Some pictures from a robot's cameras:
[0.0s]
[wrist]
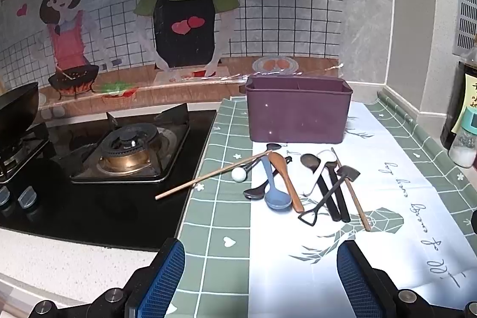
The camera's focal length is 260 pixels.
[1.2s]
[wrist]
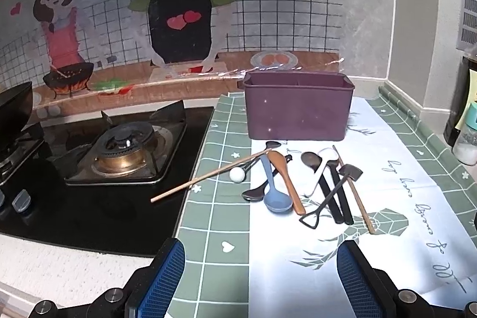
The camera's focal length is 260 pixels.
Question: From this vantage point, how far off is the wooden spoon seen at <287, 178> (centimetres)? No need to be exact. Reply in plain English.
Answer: Approximately 38 centimetres.

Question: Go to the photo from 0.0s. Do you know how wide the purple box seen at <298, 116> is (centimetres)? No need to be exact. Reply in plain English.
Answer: Close to 18 centimetres.

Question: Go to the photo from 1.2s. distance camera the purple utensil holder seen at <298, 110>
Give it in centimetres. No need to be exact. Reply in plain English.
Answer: About 44 centimetres.

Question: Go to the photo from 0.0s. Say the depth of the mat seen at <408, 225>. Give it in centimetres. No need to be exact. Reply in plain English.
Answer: I'd say 31 centimetres.

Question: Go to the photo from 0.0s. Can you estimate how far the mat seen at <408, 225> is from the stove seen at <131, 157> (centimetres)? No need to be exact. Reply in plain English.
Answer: Roughly 45 centimetres in a straight line.

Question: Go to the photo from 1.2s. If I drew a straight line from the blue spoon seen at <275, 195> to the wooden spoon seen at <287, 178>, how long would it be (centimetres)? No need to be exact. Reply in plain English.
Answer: roughly 4 centimetres

